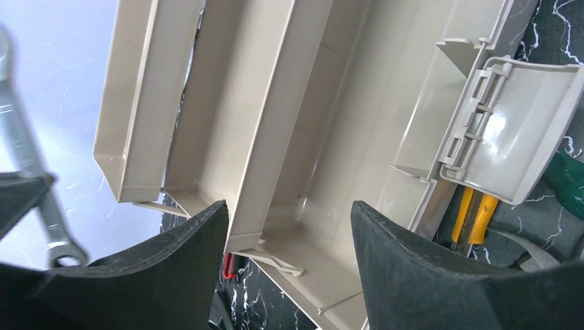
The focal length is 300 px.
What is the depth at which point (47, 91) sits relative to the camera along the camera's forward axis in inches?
25.79

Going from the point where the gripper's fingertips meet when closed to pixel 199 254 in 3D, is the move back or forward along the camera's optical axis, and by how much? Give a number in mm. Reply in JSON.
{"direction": "back", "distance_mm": 47}

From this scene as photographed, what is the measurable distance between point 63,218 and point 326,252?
295mm

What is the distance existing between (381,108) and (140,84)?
0.271 meters

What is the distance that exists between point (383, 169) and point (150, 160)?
271 mm

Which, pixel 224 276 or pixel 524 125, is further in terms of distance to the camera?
pixel 224 276

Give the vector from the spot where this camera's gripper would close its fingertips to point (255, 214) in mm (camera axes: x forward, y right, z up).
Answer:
(159, -30, -31)

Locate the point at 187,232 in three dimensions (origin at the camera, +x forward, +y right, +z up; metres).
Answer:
(0.099, -0.035, -0.021)

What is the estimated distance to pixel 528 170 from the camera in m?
0.184

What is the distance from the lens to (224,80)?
380 millimetres

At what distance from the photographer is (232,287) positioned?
1.853 feet

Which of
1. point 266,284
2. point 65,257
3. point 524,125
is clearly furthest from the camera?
point 266,284

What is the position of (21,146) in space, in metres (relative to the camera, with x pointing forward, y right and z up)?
(0.239, -0.219, 0.017)

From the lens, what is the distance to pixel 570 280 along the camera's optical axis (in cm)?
3.6

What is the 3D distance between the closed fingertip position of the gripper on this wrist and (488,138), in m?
0.157

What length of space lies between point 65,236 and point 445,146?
1.115ft

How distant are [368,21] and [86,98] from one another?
2.208 feet

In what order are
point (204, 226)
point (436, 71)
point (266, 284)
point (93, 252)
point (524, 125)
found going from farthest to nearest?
point (93, 252)
point (266, 284)
point (436, 71)
point (524, 125)
point (204, 226)

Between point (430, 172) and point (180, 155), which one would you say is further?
point (180, 155)

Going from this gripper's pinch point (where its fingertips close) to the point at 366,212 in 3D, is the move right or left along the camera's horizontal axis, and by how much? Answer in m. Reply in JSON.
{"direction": "right", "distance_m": 0.038}

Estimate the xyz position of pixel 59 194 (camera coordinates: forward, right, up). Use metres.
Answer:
(0.688, -0.542, -0.061)

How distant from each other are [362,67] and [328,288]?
27.7 centimetres

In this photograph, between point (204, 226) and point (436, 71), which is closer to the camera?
point (204, 226)

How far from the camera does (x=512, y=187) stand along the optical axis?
0.626ft

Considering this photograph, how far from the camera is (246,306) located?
52.9cm

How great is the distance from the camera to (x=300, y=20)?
0.255 meters

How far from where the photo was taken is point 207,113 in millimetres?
389
